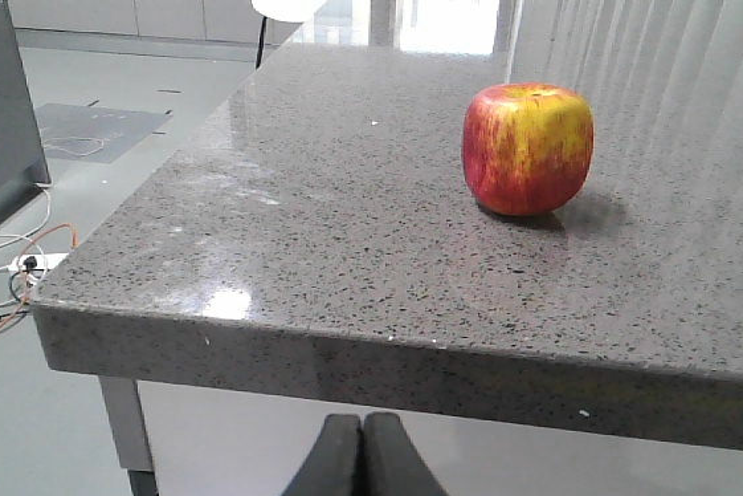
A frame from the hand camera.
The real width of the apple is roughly seven centimetres.
